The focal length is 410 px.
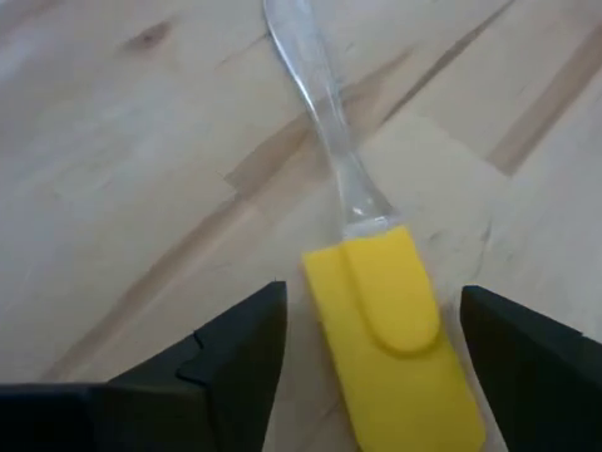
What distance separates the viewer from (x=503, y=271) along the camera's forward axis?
0.430ft

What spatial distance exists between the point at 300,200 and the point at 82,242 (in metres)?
0.07

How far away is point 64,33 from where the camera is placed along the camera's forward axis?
169 mm

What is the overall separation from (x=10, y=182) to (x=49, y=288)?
41 millimetres

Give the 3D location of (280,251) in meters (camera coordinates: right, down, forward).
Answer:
(-0.006, 0.008, 0.134)

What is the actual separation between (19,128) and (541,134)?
19.4 centimetres

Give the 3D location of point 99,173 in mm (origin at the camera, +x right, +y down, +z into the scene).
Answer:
(-68, -18, 144)

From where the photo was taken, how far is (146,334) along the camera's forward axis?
123 millimetres

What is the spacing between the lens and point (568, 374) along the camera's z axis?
0.06m

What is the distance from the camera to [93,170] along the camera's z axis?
0.475 feet

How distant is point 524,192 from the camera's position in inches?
5.63

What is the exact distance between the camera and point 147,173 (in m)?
0.14

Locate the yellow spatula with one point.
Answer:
[388,333]

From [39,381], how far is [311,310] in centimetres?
7.8

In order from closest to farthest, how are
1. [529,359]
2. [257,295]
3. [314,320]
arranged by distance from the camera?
[529,359]
[257,295]
[314,320]

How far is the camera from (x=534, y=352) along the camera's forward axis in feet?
0.23

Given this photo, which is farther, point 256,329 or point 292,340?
point 292,340

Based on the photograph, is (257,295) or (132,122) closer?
(257,295)
